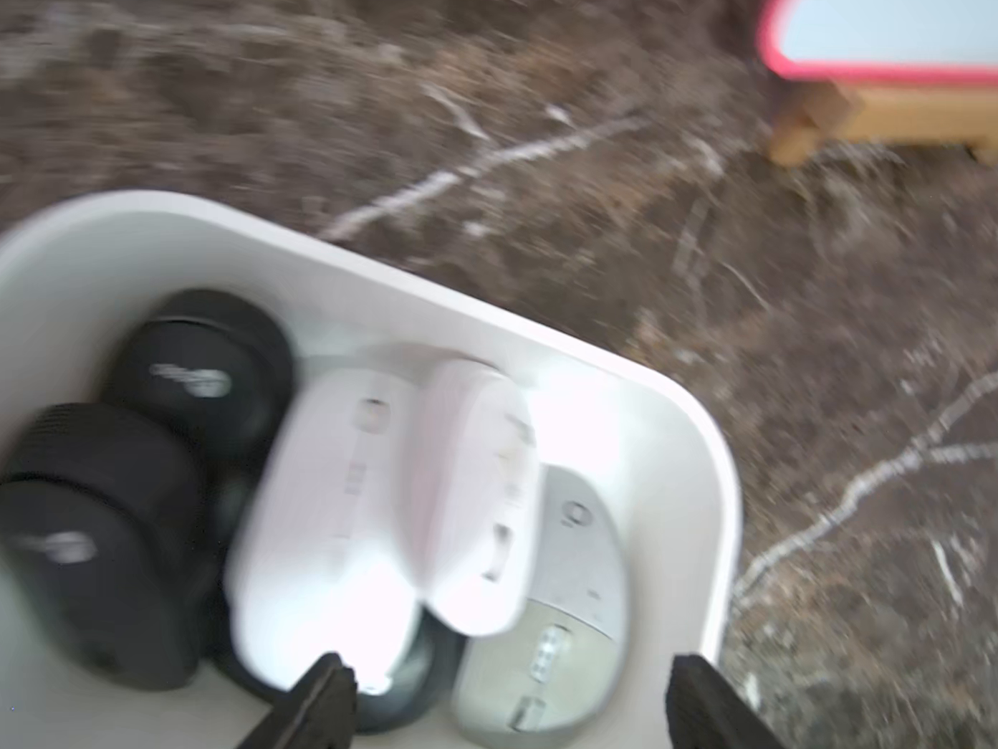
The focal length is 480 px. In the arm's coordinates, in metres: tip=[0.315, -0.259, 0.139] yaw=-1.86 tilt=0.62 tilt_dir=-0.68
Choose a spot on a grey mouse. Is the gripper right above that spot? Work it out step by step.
Grey mouse: at (539, 674)
Going straight down, the gripper lands at: (461, 592)
Gap right in the picture ≈ 0.038 m
Gap up in the picture ≈ -0.042 m
Picture right, in the arm's axes = (cos(yaw), sin(yaw)) = (cos(-1.86), sin(-1.86)) = (-0.285, -0.958)
Picture up, in the arm's axes = (-sin(yaw), cos(yaw)) = (0.958, -0.285)
Move = gap right × picture right + gap up × picture up = 0.038 × (-0.285, -0.958) + (-0.042) × (0.958, -0.285) = (-0.051, -0.024) m
Target = tip + move = (0.315, -0.259) + (-0.051, -0.024) = (0.264, -0.283) m
Distance to move = √((-0.051)² + (-0.024)²) = 0.056 m
Lined up (within 0.02 m)? 0.056 ≥ 0.02, so no
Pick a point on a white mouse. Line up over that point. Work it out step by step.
White mouse: at (472, 504)
Going straight down, the gripper lands at: (461, 592)
Gap right in the picture ≈ 0.004 m
Gap up in the picture ≈ 0.026 m
Picture right, in the arm's axes = (cos(yaw), sin(yaw)) = (cos(-1.86), sin(-1.86)) = (-0.285, -0.958)
Picture up, in the arm's axes = (-sin(yaw), cos(yaw)) = (0.958, -0.285)
Move = gap right × picture right + gap up × picture up = 0.004 × (-0.285, -0.958) + 0.026 × (0.958, -0.285) = (0.024, -0.011) m
Target = tip + move = (0.315, -0.259) + (0.024, -0.011) = (0.339, -0.270) m
Distance to move = √(0.024² + (-0.011)²) = 0.026 m
Already lined up (within 0.02 m)? 0.026 ≥ 0.02, so no
